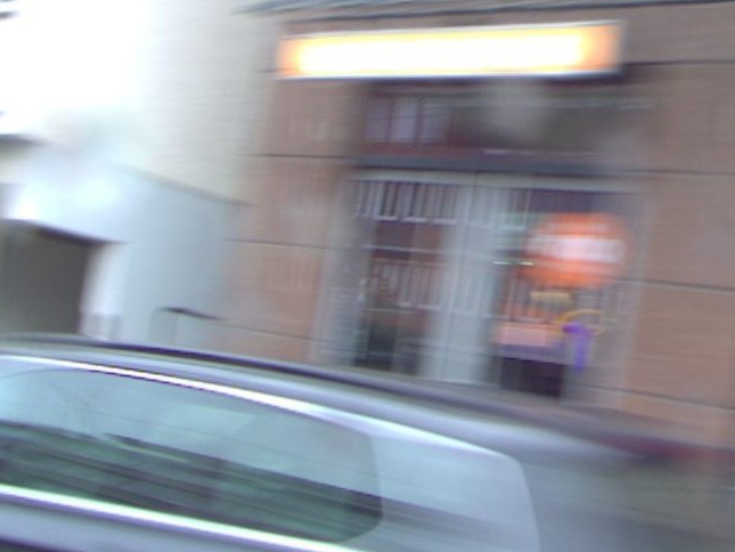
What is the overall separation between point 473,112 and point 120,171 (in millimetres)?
4218

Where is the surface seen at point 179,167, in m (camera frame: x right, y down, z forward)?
(-1.86, -1.06, 12.62)

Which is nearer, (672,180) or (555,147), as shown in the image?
(672,180)

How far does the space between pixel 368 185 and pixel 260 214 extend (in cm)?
97

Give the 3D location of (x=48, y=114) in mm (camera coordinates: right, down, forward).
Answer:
(-2842, -1395, 11562)

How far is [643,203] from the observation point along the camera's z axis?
6.81 meters

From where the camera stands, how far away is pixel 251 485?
9.66ft

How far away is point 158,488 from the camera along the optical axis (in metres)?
3.45

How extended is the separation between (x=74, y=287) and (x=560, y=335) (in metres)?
6.54

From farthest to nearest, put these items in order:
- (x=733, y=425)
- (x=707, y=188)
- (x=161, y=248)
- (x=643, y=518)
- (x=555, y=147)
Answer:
(x=161, y=248) → (x=555, y=147) → (x=707, y=188) → (x=733, y=425) → (x=643, y=518)

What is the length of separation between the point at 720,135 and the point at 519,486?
4532 mm

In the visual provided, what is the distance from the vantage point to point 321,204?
8784mm

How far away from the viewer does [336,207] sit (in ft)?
28.7

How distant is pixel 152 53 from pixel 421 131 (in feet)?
11.3

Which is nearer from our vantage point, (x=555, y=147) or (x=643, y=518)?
(x=643, y=518)

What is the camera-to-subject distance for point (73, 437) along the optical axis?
11.8 feet

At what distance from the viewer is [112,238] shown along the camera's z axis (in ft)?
39.7

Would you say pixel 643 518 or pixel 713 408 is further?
pixel 713 408

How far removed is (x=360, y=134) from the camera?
8.80m

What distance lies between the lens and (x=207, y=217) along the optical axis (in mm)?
12870

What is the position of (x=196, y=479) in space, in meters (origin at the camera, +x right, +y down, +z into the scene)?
(-0.44, 0.53, 3.14)

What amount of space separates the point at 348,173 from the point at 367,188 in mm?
190

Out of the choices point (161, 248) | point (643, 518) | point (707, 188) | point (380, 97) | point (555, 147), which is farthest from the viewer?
point (161, 248)
